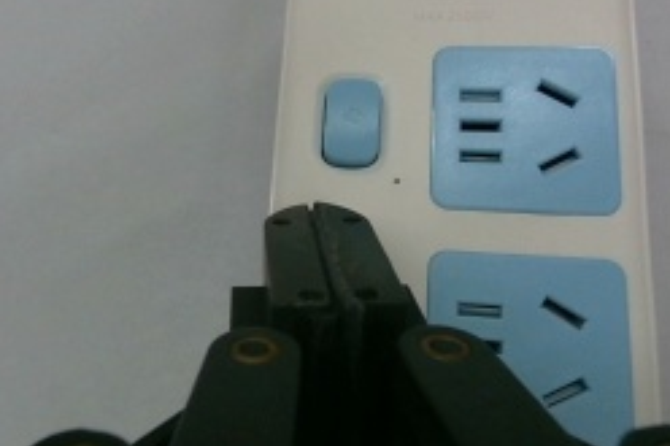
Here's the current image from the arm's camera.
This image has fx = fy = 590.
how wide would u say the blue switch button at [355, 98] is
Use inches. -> 0.4 inches
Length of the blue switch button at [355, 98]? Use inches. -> 0.7 inches
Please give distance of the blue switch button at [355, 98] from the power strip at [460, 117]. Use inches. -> 0.8 inches
